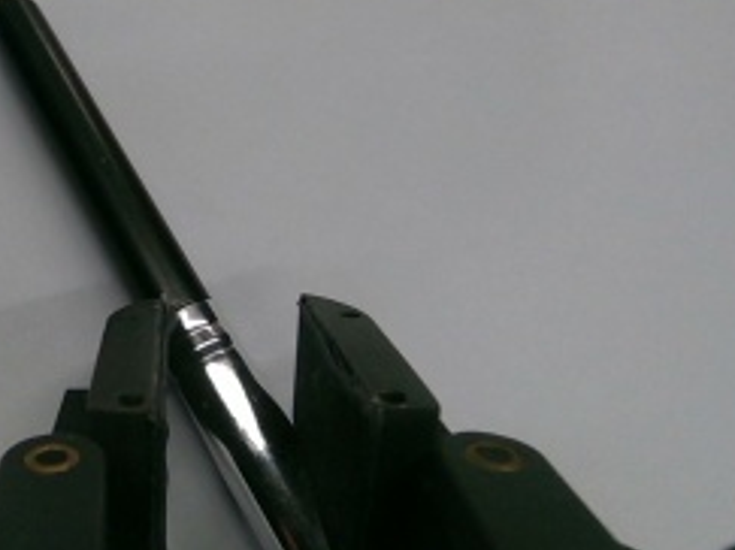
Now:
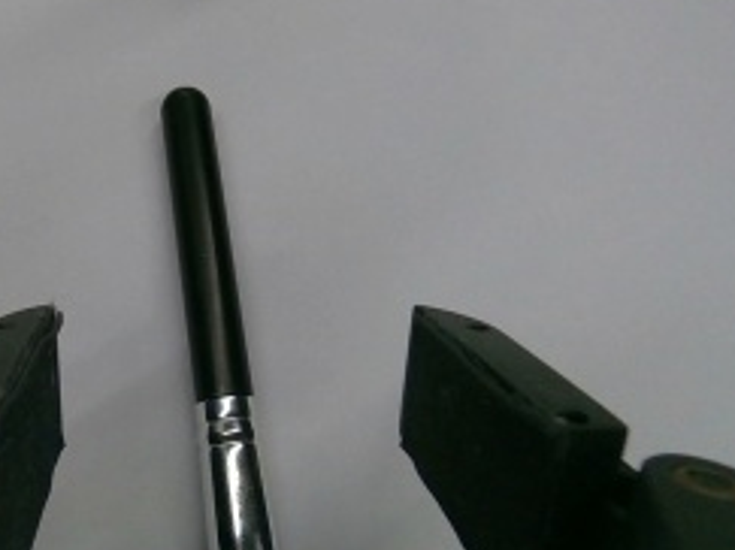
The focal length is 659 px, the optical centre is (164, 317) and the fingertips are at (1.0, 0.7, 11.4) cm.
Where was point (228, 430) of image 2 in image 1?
[205, 341]
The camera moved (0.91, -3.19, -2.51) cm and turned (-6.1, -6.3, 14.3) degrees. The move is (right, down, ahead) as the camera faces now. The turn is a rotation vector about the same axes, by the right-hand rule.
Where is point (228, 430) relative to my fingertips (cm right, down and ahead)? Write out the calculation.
In image 1: (205, 341)
Lens distortion: small
Corrected for the turn = (205, 341) rotated by (6.1, 6.3, -14.3) degrees = (274, 251)
Shift in y = 251 - 430 = -179 px
Pixels from centre = 251 - 317 = -66 px
Depth = (focal length * move down - pixels from centre * move ahead) / shift = (659 * (-3.19) - (-66) * (-2.51)) / (-179) = (-2102.21 - 165.66) / (-179) = -2267.87 / (-179) = 12.7 cm
Right of the camera = (x - centre x) * depth / focal length = (228 - 164) * 12.7 / 659 = 1.2 cm
Down from the camera = (y - centre y) * depth / focal length = (430 - 317) * 12.7 / 659 = 2.2 cm
From the fingertips = (right, down, depth) - fingertips = (1.2, 2.2, 12.7) - (1.0, 0.7, 11.4) = (0.2, 1.5, 1.3) cm
If I closed now, would that point be between the fingertips? maybe
